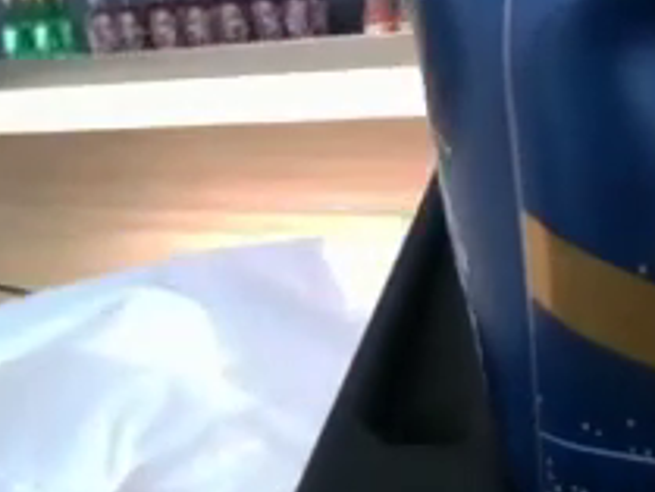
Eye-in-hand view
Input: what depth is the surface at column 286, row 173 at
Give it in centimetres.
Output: 58.0
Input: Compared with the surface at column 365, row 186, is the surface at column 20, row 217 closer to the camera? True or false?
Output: False.
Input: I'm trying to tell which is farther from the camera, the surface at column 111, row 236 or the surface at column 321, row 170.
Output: surface at column 111, row 236
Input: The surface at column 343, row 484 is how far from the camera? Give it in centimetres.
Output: 7.5
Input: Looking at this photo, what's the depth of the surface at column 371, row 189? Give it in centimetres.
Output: 56.0
